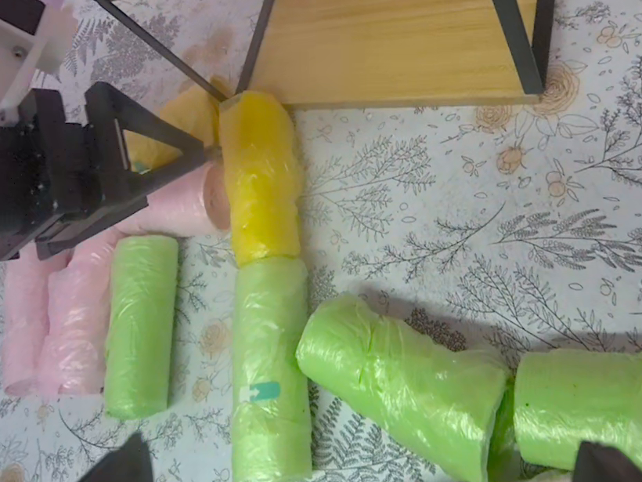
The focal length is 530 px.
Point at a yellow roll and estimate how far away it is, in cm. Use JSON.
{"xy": [265, 171], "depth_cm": 41.7}
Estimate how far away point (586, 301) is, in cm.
31.7
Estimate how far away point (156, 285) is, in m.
0.450
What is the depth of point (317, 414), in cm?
37.3
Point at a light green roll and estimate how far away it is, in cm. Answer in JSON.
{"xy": [144, 269], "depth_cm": 45.1}
